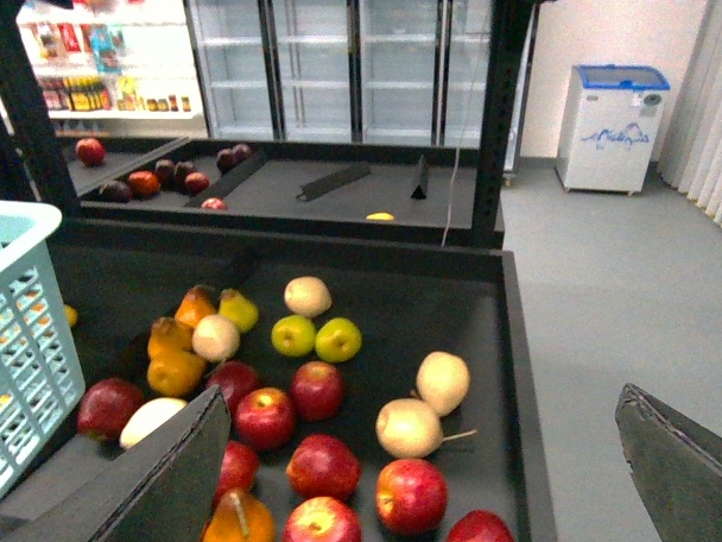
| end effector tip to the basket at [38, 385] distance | 0.420 m |
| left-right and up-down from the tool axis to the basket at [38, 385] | left: 0.293 m and down: 0.199 m |
